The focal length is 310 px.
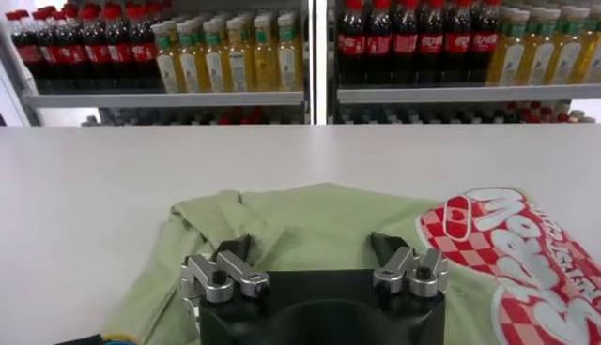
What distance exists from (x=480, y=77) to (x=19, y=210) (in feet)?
3.355

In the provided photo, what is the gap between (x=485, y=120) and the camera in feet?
3.447

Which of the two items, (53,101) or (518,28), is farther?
(53,101)

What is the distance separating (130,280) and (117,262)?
2.4 cm

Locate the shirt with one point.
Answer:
(310, 226)

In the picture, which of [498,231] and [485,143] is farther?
[485,143]

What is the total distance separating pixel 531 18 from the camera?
0.812 metres

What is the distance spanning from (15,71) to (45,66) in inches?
6.36

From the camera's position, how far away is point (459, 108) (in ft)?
3.683

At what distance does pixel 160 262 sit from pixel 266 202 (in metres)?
0.092

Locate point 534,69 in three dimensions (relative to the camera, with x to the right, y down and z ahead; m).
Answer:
(0.634, -0.294, 0.849)

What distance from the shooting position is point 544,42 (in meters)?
0.817

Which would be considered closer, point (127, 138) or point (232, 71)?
point (127, 138)

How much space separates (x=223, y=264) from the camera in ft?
0.611

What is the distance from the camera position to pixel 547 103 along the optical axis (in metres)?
1.042

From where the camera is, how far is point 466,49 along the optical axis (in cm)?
84.3

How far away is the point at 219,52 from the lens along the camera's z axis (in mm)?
893

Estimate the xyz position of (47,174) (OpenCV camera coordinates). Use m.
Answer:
(-0.298, -0.002, 0.357)
